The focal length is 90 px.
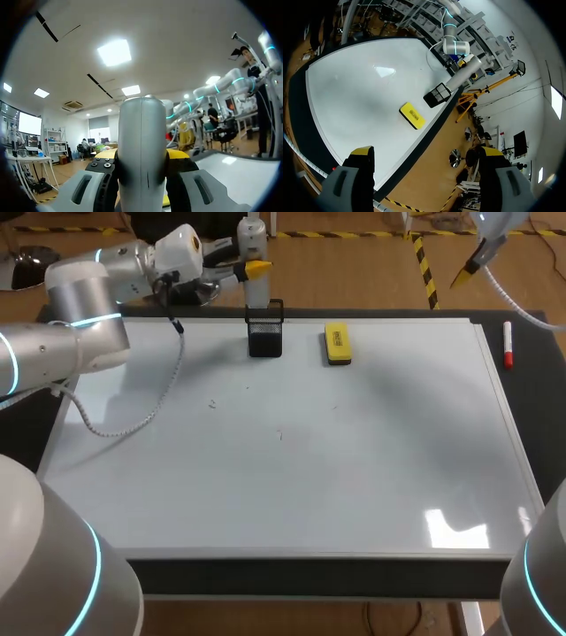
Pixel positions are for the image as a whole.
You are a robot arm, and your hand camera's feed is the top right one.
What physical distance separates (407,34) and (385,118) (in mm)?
2301

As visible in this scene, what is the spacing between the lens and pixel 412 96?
42.3 centimetres

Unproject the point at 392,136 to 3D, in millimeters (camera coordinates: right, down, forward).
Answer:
(-120, 101, 303)

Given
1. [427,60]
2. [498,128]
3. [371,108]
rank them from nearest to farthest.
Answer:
[371,108] → [427,60] → [498,128]

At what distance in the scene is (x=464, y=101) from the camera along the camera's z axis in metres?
1.93

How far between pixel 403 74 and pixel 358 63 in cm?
23.1

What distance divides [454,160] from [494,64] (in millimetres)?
2085

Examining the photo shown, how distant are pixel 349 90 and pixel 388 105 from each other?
16.7cm

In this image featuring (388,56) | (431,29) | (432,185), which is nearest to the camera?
(388,56)

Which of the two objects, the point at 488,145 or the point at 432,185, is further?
the point at 488,145

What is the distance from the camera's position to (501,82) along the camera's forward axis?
1440mm

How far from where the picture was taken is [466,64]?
0.31 meters

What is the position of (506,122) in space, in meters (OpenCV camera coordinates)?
(2.540, 0.450, 2.160)

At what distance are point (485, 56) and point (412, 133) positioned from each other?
191.2 cm

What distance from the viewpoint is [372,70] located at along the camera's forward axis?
13.00 inches

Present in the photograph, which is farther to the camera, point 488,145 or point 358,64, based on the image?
point 488,145

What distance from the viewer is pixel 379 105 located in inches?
12.17

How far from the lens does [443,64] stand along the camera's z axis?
0.74 metres

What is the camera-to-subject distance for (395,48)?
46.2 centimetres

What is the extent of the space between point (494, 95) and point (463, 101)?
1062 mm

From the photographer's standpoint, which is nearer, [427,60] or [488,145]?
[427,60]

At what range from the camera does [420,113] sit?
41.7 centimetres

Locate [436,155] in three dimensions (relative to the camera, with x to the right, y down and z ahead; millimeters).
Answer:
(148, 733, 1330)
